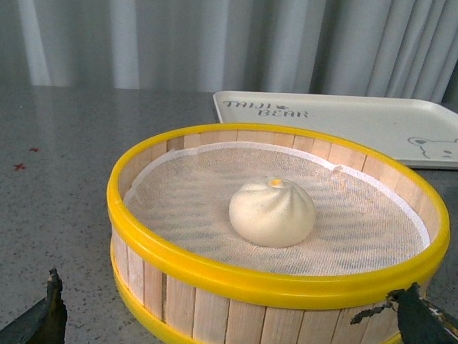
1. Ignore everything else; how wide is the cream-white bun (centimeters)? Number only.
5.7
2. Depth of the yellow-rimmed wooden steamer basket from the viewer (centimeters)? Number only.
19.1
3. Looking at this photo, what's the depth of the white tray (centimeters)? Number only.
56.7
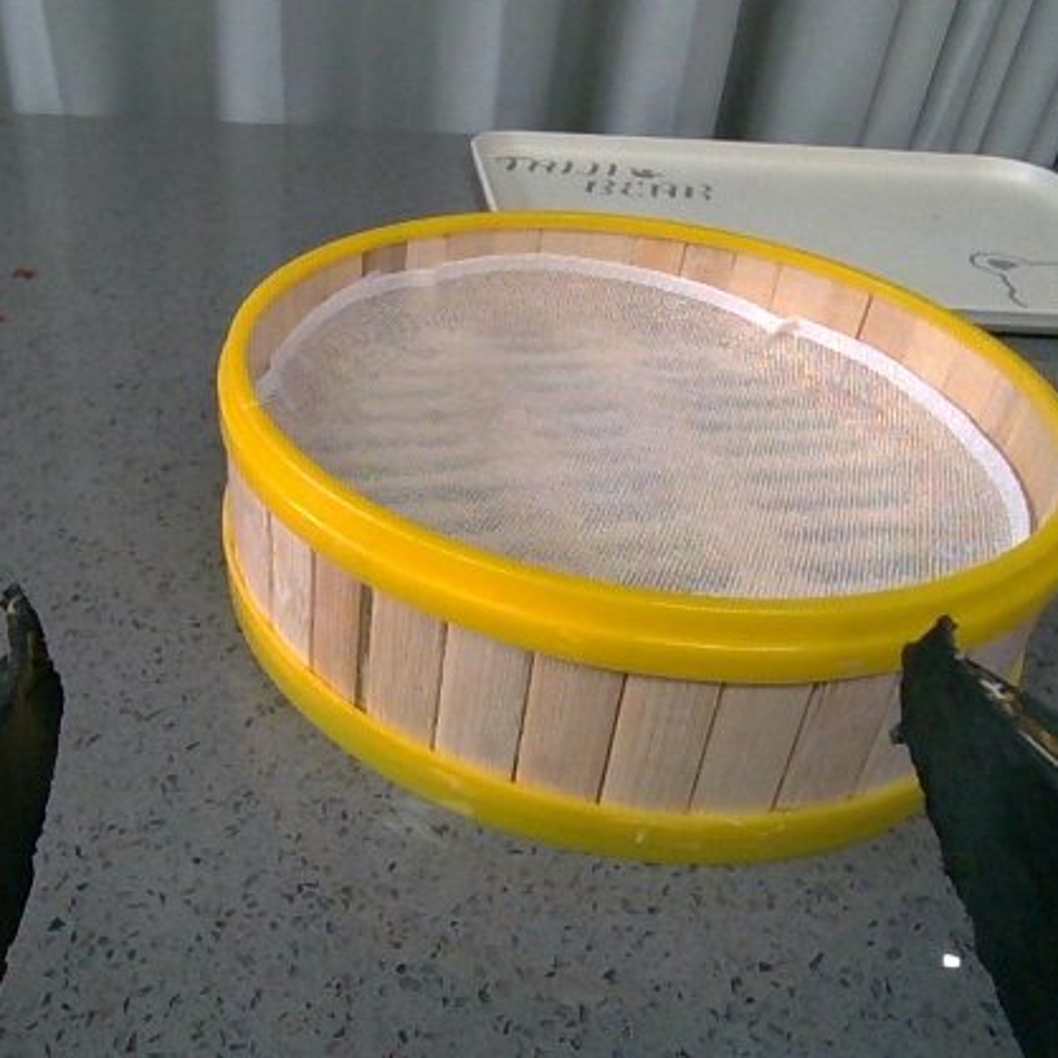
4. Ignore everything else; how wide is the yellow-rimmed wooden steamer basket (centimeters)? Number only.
17.1
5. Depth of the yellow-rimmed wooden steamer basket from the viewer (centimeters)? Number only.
19.1
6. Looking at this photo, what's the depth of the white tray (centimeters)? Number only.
57.4
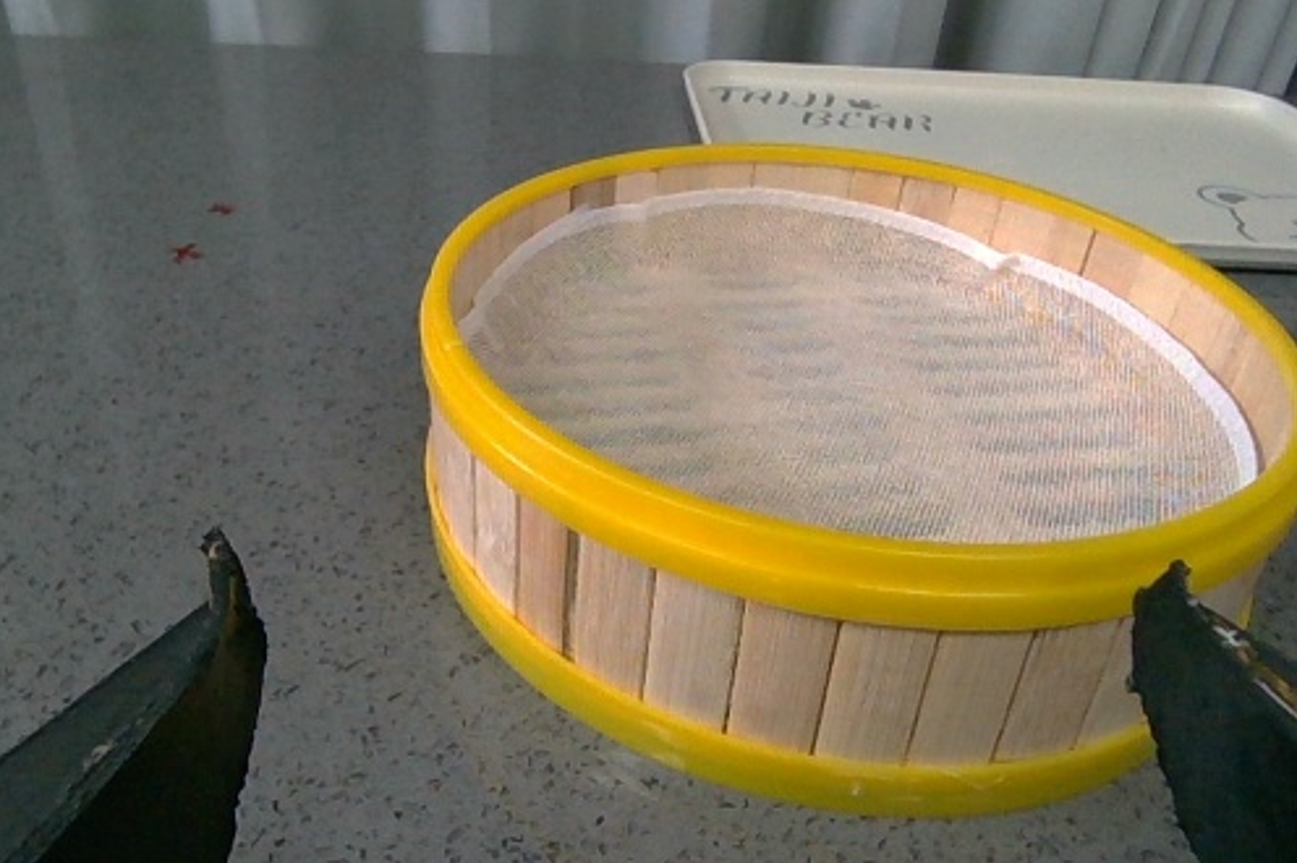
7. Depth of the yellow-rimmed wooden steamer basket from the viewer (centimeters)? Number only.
19.0
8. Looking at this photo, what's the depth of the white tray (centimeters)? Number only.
57.6
